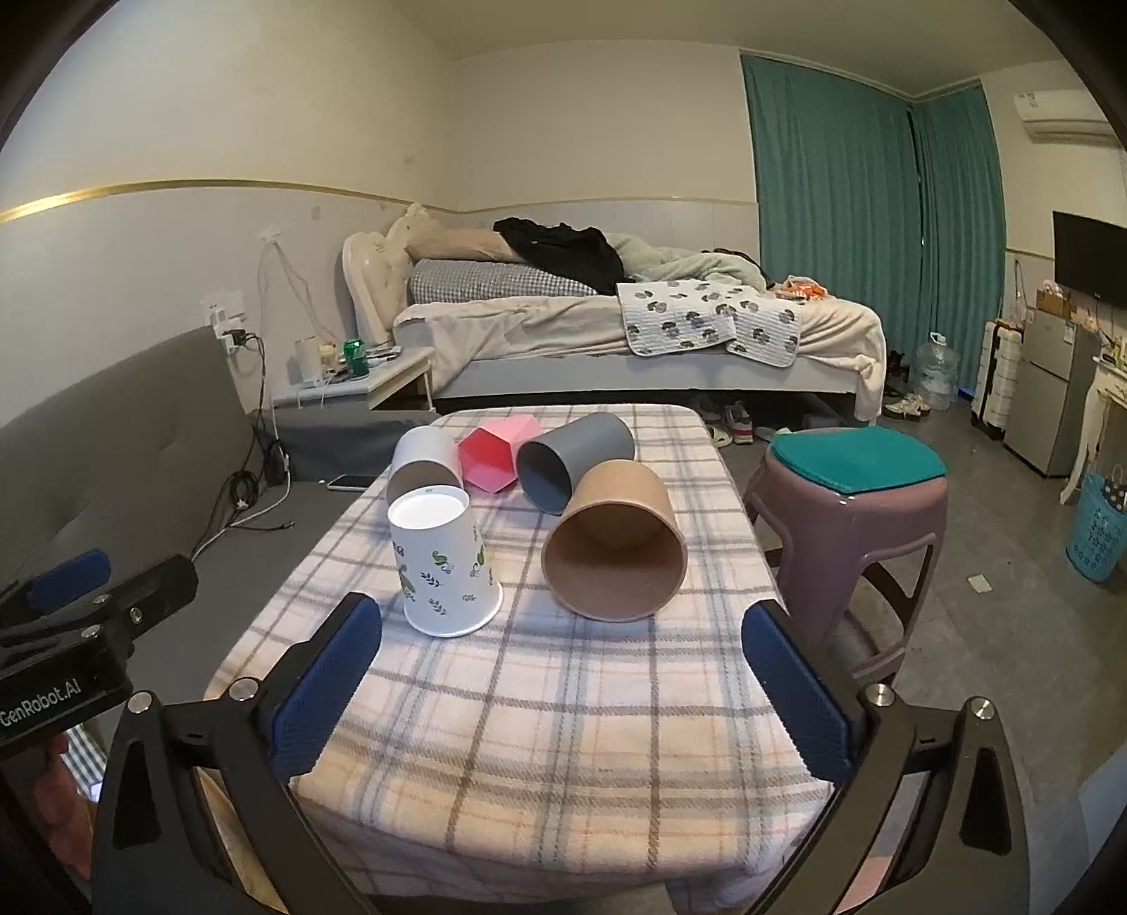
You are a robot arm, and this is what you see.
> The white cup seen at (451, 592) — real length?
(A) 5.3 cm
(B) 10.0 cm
(B)
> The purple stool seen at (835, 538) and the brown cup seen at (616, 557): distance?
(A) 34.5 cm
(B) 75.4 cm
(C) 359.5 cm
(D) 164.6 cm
(A)
